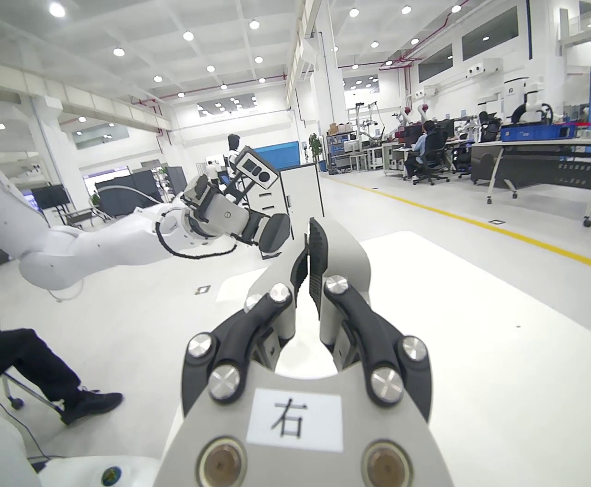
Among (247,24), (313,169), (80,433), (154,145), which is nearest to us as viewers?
(80,433)

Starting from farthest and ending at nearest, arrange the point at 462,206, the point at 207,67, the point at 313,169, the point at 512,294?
the point at 207,67, the point at 462,206, the point at 313,169, the point at 512,294

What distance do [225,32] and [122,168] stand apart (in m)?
4.015

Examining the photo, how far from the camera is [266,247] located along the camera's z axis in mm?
298

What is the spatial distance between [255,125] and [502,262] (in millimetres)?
6023

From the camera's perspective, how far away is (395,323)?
0.364m

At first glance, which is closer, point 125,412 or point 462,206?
point 125,412

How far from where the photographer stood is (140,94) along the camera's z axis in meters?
5.185

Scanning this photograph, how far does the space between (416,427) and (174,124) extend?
7.151 m

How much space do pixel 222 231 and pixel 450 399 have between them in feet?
1.148

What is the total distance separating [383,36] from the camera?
15.571 ft

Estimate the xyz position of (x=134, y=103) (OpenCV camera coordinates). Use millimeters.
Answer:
(-4036, -3276, 5439)

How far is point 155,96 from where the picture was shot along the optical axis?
5.467 meters

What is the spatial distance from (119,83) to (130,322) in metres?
5.326

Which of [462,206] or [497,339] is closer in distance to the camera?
[497,339]

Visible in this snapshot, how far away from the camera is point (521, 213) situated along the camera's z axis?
6.828ft

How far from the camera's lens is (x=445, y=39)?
4.695 meters

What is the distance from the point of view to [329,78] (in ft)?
14.367

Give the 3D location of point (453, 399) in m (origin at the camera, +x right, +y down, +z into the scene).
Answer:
(0.185, 0.193, 0.238)

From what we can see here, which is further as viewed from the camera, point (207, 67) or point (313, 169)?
point (207, 67)

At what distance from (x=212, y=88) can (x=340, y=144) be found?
3.639 metres

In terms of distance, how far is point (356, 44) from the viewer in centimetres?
496.9

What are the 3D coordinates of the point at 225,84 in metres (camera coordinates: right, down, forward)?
(-1.765, -3.862, 5.704)
